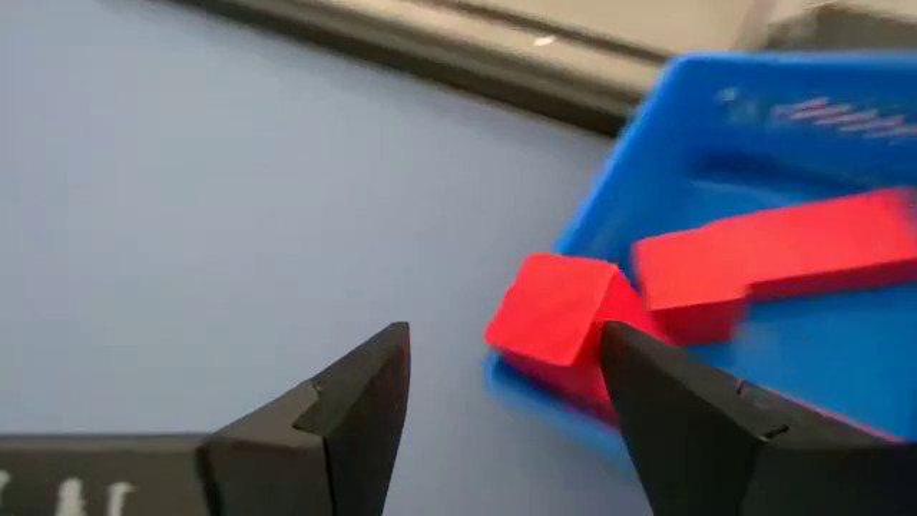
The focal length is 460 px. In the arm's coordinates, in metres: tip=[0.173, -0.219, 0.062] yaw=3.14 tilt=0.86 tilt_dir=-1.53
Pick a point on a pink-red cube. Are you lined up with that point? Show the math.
Pink-red cube: at (562, 307)
Going straight down, the gripper lands at: (503, 348)
Error right in the image ≈ 0.015 m
Error up in the image ≈ 0.009 m
Image right, in the arm's axes = (cos(yaw), sin(yaw)) = (cos(3.14), sin(3.14)) = (-1.000, 0.002)
Image up, in the arm's axes = (-sin(yaw), cos(yaw)) = (-0.002, -1.000)
Move = error right · image right + error up · image up = 0.015 · (-1.000, 0.002) + 0.009 · (-0.002, -1.000) = (-0.015, -0.009) m
Goal = tip + move = (0.173, -0.219) + (-0.015, -0.009) = (0.158, -0.228) m
Distance to move = √((-0.015)² + (-0.009)²) = 0.017 m
Lined up (within 0.02 m)? 0.017 < 0.02, so yes
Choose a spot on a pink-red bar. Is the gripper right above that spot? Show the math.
Pink-red bar: at (774, 265)
Going straight down, the gripper lands at: (503, 348)
Error right in the image ≈ 0.093 m
Error up in the image ≈ 0.036 m
Image right, in the arm's axes = (cos(yaw), sin(yaw)) = (cos(3.14), sin(3.14)) = (-1.000, 0.002)
Image up, in the arm's axes = (-sin(yaw), cos(yaw)) = (-0.002, -1.000)
Move = error right · image right + error up · image up = 0.093 · (-1.000, 0.002) + 0.036 · (-0.002, -1.000) = (-0.093, -0.036) m
Goal = tip + move = (0.173, -0.219) + (-0.093, -0.036) = (0.080, -0.255) m
Distance to move = √((-0.093)² + (-0.036)²) = 0.100 m
Lined up (within 0.02 m)? 0.100 ≥ 0.02, so no
